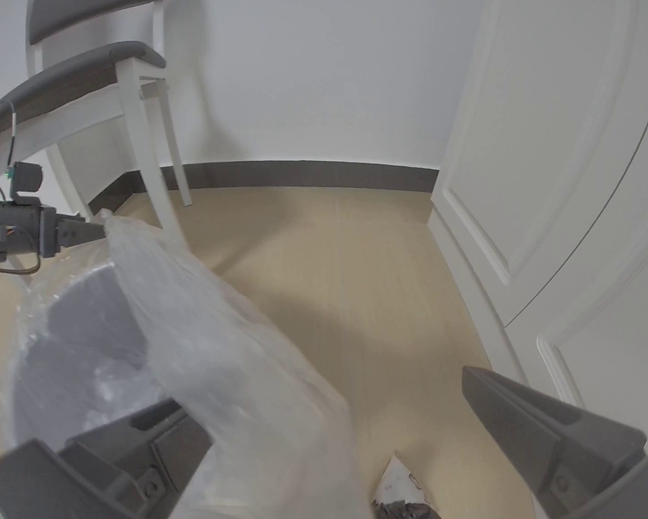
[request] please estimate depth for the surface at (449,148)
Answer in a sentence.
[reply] The camera is 468 millimeters from the surface at (449,148).
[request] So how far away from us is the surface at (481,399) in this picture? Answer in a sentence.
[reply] The depth is 68 millimeters.
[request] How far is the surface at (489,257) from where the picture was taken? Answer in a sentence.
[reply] That's 345 millimeters.
